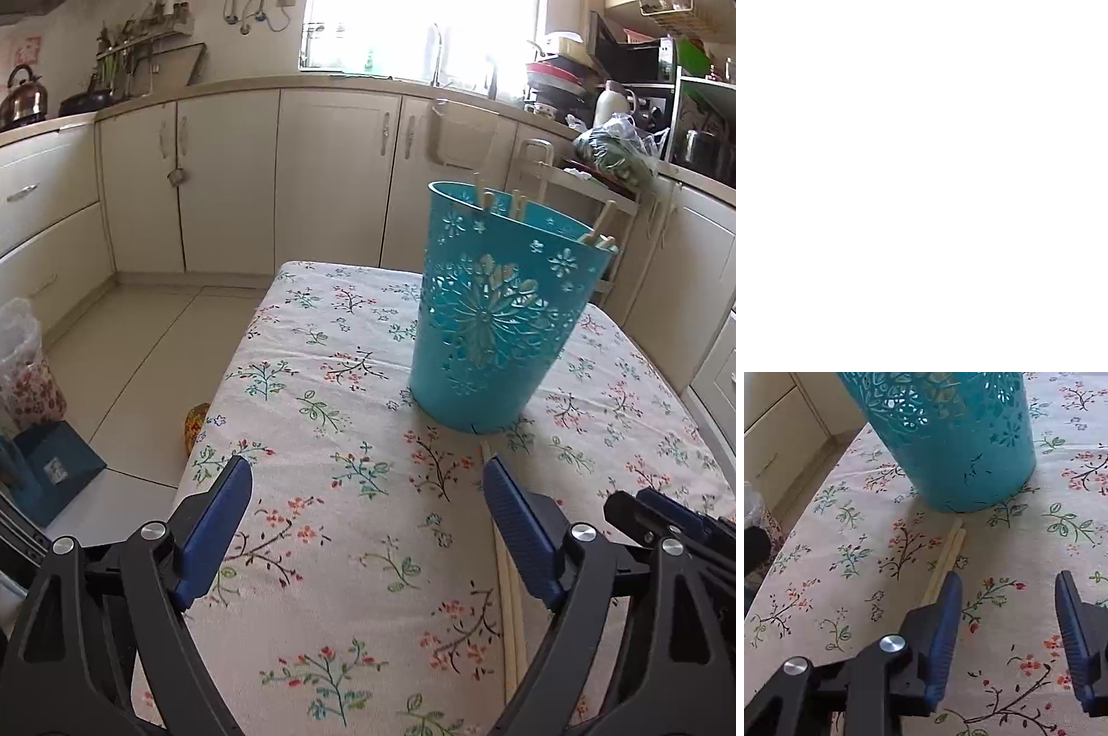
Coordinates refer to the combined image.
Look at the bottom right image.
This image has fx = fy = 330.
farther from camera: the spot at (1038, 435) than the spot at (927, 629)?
yes
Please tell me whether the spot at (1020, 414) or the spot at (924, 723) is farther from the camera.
spot at (1020, 414)
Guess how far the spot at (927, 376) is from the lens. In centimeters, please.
15.4
